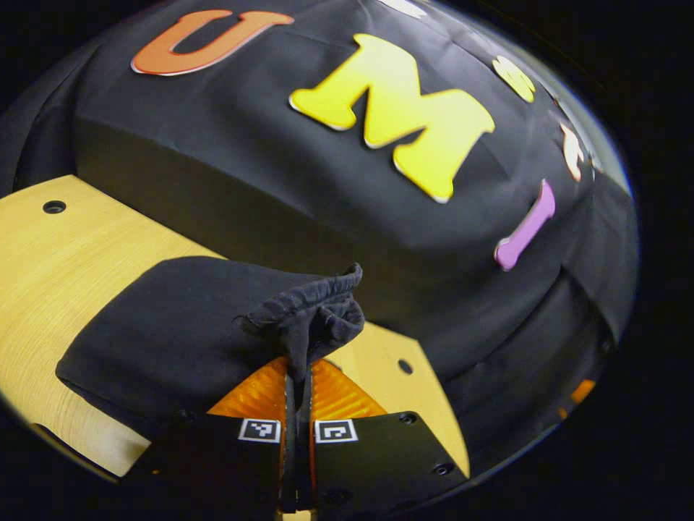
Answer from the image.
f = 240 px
- viewer distance to the surface at (312, 368): 11.5 centimetres
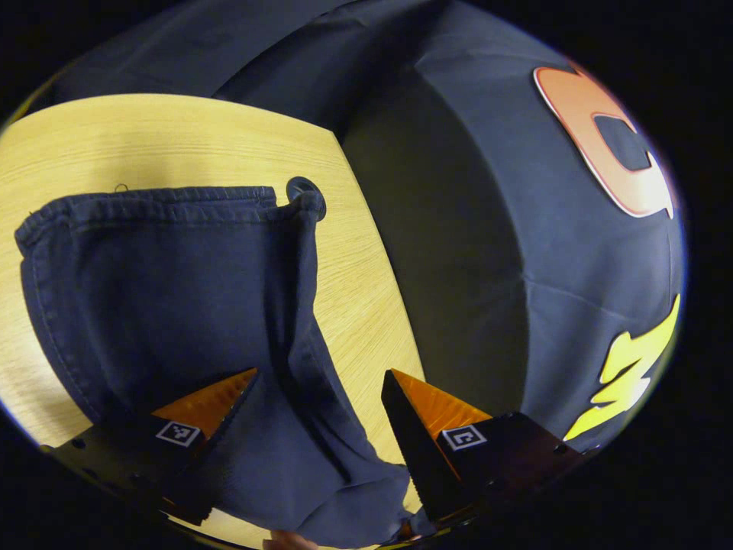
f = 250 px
- viewer distance to the surface at (172, 160): 10.9 centimetres
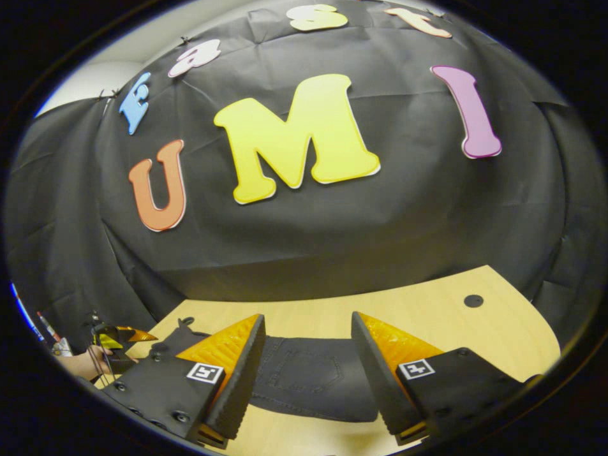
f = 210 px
- viewer distance to the surface at (326, 84): 37.9 centimetres
